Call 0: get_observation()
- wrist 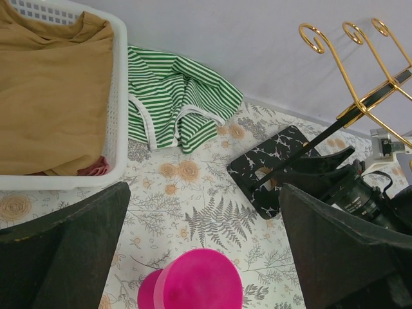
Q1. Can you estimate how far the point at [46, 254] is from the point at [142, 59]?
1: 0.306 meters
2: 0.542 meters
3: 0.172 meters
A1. 2

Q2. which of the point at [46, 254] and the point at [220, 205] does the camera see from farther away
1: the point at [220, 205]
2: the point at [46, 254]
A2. 1

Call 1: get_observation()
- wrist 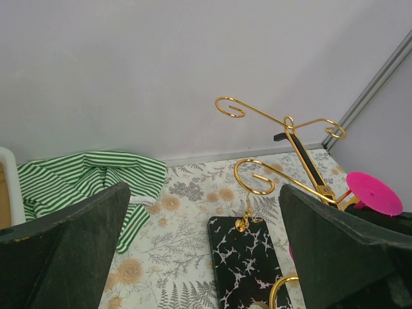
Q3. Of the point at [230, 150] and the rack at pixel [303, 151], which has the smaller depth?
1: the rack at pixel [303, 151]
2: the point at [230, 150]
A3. 1

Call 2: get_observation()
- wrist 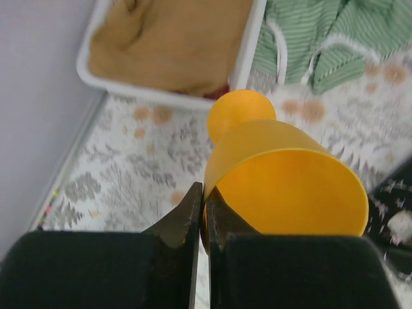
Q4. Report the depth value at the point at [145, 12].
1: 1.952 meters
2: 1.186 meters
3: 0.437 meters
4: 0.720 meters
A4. 3

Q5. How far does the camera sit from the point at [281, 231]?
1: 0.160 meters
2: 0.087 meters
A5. 1

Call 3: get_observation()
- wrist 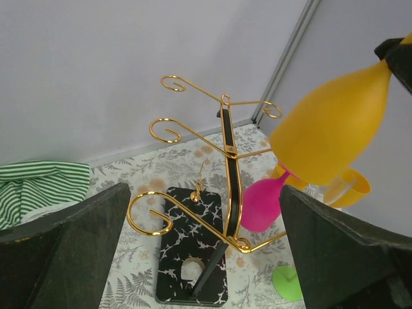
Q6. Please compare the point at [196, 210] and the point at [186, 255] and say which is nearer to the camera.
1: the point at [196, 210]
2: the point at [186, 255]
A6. 2

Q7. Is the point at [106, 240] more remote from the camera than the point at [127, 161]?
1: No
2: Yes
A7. 1

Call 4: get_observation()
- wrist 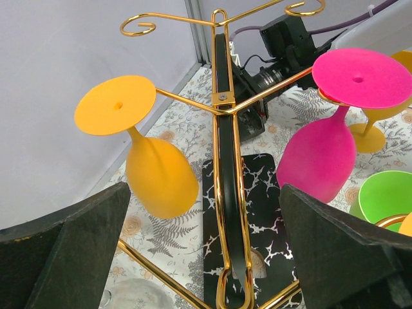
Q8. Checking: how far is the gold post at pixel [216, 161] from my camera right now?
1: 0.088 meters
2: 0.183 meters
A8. 2

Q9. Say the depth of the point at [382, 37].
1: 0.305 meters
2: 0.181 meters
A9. 1

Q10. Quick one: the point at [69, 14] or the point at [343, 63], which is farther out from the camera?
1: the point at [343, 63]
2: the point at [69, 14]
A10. 2

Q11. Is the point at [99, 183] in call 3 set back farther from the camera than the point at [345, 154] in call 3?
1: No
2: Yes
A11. 2

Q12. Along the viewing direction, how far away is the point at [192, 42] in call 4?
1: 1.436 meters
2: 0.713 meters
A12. 2

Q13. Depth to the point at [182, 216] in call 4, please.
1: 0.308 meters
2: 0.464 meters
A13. 2

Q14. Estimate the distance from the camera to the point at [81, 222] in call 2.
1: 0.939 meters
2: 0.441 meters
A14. 2

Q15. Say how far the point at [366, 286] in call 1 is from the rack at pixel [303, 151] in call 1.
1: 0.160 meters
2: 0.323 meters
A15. 2

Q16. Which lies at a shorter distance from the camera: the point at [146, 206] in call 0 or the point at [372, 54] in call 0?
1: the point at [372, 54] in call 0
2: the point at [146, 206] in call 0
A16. 2

